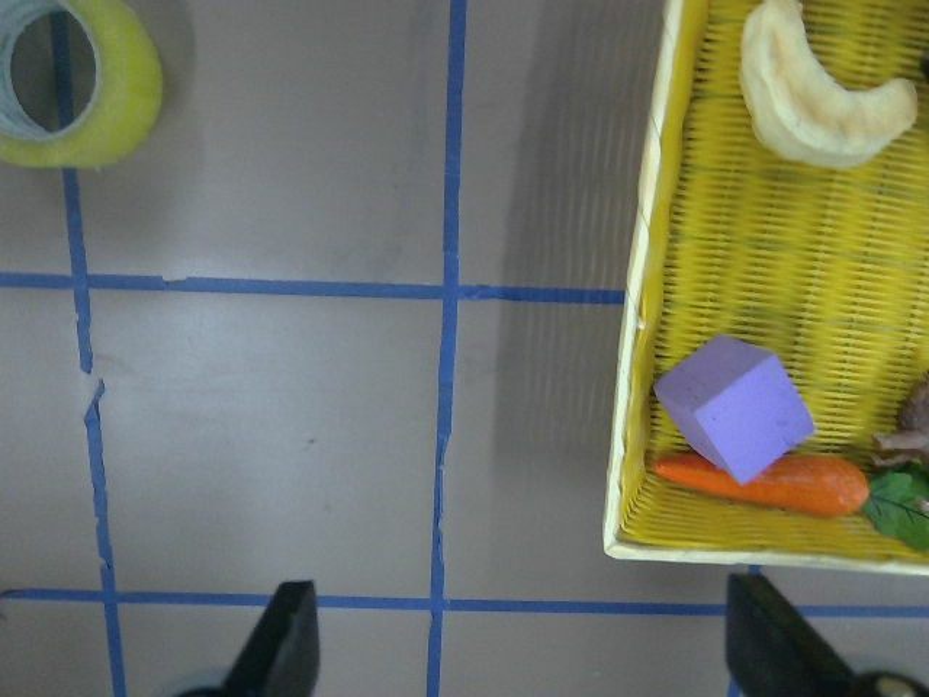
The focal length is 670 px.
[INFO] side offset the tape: left 22.0 centimetres
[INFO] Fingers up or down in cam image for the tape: up
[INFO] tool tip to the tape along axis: 25.2 centimetres
